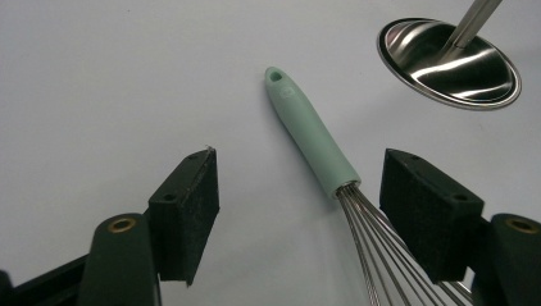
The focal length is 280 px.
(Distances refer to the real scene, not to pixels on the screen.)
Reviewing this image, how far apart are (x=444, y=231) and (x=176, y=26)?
0.288 meters

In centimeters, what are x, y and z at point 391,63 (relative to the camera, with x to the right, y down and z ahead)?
(12.0, -8.9, 27.3)

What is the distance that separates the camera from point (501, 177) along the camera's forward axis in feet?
0.691

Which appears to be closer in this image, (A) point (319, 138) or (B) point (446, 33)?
(A) point (319, 138)

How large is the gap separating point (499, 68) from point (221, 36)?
283 mm

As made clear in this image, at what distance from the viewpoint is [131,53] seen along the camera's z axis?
0.246 meters

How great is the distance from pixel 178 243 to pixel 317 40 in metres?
0.267

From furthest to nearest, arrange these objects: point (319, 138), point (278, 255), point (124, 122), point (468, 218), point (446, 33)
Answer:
point (446, 33) > point (124, 122) > point (319, 138) > point (278, 255) > point (468, 218)

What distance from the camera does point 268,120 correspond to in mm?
218

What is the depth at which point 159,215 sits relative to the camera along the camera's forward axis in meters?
0.069

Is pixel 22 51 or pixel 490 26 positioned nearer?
pixel 22 51

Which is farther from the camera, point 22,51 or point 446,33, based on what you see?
point 446,33

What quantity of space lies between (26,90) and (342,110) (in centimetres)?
24.8

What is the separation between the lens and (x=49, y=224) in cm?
15.7

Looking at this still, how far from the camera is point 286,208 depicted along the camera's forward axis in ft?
0.586

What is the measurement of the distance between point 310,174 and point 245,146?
0.051 m

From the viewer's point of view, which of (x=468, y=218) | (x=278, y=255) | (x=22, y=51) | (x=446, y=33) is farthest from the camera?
(x=446, y=33)

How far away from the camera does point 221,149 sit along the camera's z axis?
198 millimetres

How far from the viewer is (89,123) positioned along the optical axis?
0.199 metres

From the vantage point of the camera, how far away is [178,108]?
0.708 feet

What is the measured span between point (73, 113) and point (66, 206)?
76mm

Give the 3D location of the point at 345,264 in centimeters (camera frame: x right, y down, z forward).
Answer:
(4.4, 6.5, 16.2)

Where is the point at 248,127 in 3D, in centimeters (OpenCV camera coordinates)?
(-1.7, -2.0, 21.2)
